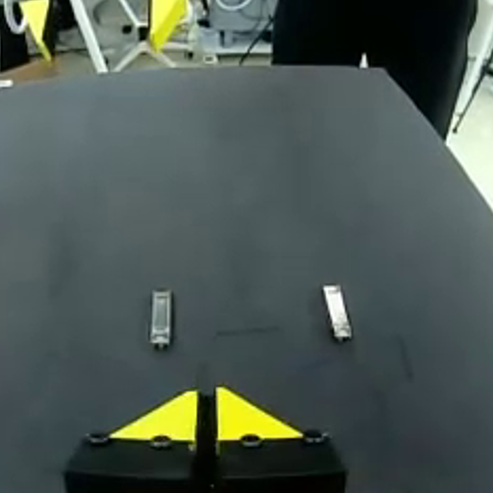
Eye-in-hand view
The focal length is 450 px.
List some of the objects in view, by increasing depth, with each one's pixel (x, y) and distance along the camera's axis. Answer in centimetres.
1. small silver metal object: [341, 329], 34.7 cm
2. small silver metal object: [161, 299], 37.4 cm

